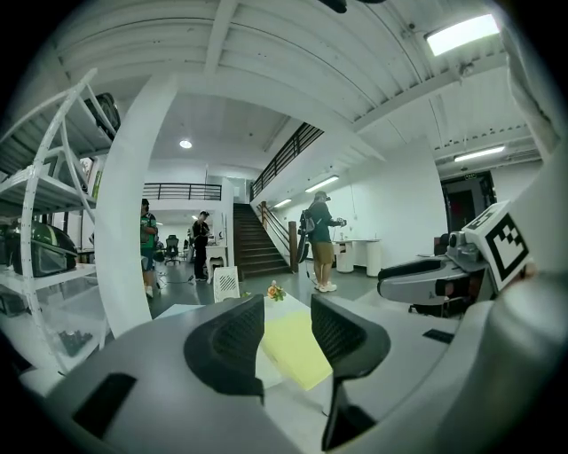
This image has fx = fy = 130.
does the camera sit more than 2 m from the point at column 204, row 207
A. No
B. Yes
B
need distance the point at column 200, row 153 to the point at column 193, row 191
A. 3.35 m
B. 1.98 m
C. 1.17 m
B
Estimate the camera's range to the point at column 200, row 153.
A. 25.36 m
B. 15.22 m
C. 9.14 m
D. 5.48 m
D
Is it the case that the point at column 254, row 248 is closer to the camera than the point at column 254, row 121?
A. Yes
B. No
A
